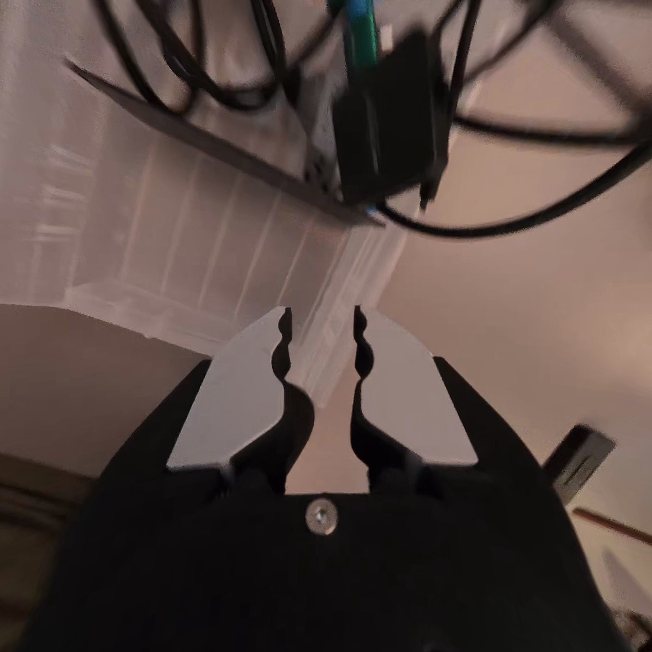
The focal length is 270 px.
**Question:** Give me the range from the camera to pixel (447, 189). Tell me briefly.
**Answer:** It's about 26.2cm away.

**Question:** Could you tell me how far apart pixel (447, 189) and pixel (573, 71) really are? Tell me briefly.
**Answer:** Just about 14.3cm.

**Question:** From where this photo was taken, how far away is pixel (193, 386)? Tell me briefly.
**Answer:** Around 8.3cm.

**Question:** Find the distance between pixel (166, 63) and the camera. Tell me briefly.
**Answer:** Approximately 20.3cm.

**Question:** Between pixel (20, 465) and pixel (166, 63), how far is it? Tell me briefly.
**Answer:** Around 42.8cm, point to point.

